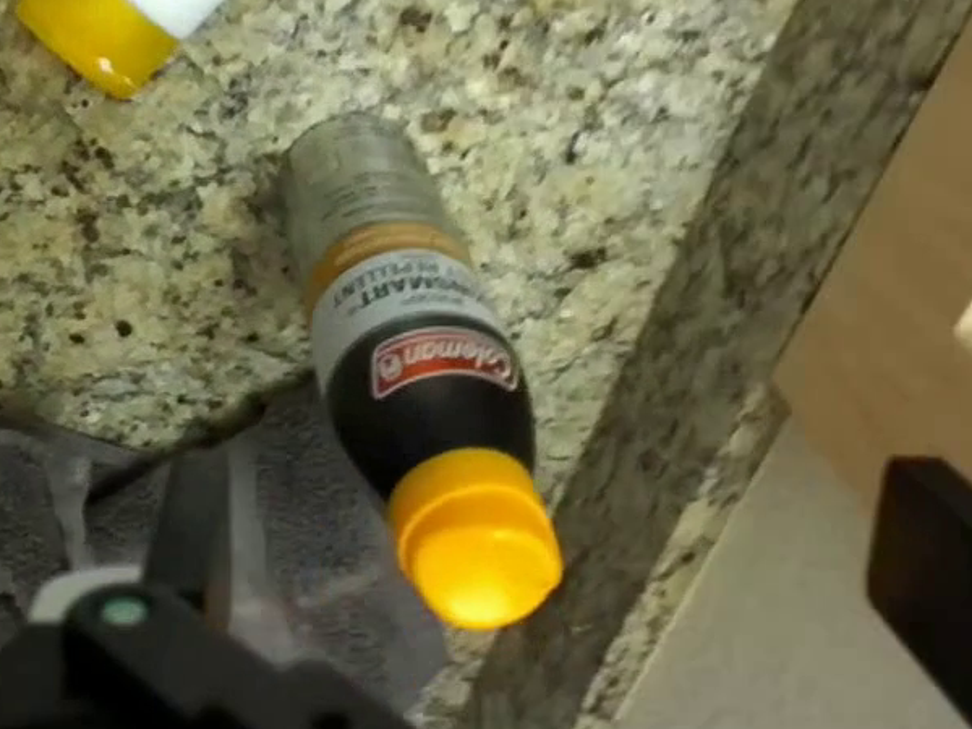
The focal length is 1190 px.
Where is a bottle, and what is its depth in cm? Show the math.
Pixel: (422, 379)
Edges: (329, 413), (502, 333)
Size in pixels = √((502 − 329)² + (413 − 333)²) = 191 px
Real size ≈ 4.6 cm
Distance = focal length × real size ÷ size in pixels = 1190 × 4.6 ÷ 191 = 28.7 cm
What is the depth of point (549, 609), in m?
0.49
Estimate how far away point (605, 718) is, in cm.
45.9
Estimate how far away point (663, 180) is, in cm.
41.9
